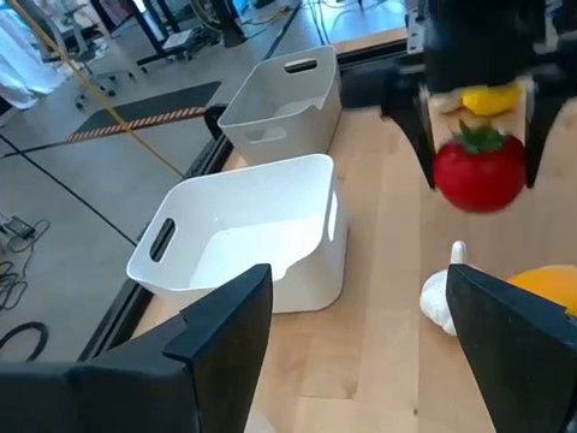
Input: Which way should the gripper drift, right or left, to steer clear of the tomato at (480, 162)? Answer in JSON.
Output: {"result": "left"}
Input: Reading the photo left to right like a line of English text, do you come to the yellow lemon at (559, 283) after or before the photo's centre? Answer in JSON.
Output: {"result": "after"}
